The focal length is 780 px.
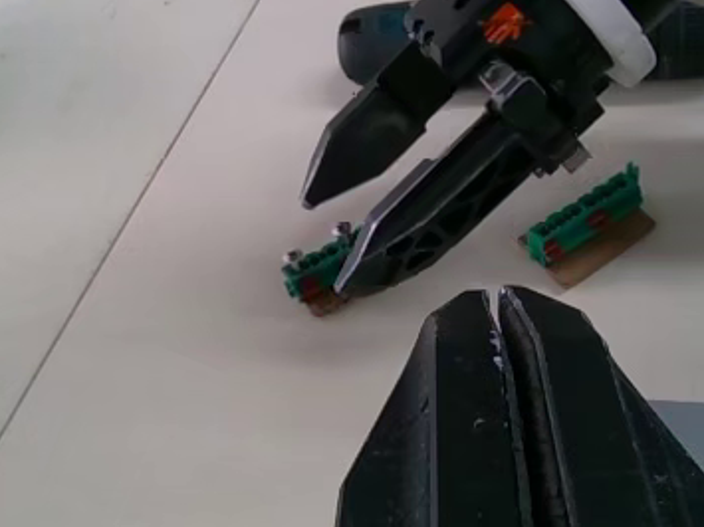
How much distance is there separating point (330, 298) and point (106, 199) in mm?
133

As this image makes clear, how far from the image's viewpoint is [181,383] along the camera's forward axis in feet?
0.914

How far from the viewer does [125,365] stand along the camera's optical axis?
0.954 feet

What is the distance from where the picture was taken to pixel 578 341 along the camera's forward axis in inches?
3.00

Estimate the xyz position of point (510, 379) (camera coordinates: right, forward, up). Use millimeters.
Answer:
(15, 73, -11)

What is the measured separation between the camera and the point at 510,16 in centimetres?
22.4

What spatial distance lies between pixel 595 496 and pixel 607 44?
191mm

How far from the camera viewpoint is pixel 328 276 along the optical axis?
280 millimetres

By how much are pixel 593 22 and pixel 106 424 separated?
20.7cm

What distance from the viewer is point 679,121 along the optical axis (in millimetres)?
307

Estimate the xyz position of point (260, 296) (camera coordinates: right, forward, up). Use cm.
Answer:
(-3.3, 29.5, -1.2)

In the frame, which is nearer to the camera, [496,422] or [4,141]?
[496,422]

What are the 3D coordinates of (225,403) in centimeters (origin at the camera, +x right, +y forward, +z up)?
(-4.2, 26.8, -4.7)

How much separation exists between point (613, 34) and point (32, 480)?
0.770 ft

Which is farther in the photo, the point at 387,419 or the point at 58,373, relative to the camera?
the point at 58,373

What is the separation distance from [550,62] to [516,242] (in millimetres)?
78

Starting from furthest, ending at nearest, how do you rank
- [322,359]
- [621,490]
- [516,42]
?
[322,359] → [516,42] → [621,490]

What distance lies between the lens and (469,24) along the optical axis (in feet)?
0.755

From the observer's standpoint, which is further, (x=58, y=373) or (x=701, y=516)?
(x=58, y=373)

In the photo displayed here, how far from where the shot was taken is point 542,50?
0.224m

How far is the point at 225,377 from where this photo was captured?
0.904 ft

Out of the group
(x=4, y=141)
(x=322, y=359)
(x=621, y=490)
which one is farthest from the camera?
(x=4, y=141)

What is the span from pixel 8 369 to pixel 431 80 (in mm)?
191
